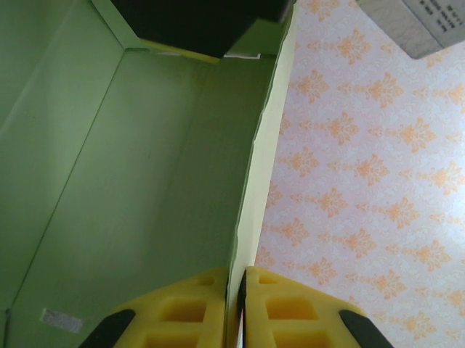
the box at column 129, row 193 approach-axis distance ahead of gripper: 0.08 m
the box at column 129, row 193 left/right from fingers: Left by 0.07 m
